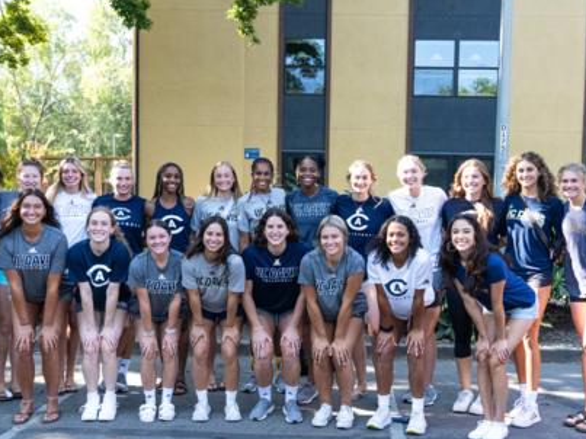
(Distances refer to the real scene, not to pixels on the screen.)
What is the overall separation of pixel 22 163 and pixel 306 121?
12.8m

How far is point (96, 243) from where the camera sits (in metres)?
5.17

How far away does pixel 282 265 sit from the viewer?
204 inches

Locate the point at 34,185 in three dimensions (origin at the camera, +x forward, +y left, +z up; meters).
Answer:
(5.77, 2.23, 0.30)

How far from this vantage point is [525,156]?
16.5ft

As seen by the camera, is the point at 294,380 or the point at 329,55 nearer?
the point at 294,380

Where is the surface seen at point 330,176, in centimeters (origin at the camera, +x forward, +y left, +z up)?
(1818, -105, 118)

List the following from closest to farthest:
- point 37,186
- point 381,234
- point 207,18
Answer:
point 381,234 → point 37,186 → point 207,18

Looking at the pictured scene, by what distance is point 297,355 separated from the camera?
200 inches

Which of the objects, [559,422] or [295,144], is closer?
[559,422]

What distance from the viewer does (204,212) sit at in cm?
597

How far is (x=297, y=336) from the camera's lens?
507cm

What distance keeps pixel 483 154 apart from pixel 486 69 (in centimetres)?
233

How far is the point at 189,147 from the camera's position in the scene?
18011mm

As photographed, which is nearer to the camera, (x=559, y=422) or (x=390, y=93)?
(x=559, y=422)

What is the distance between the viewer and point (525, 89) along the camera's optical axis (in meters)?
17.6

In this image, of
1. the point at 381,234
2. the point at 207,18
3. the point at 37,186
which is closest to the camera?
the point at 381,234

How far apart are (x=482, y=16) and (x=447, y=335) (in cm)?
1277

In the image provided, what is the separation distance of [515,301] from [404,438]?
4.10 feet

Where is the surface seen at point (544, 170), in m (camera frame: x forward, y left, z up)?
(5.06, -1.95, 0.38)

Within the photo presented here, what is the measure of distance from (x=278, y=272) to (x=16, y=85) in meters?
52.8

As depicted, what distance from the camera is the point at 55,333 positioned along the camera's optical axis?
5100 mm

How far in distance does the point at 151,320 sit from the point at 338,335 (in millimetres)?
1491
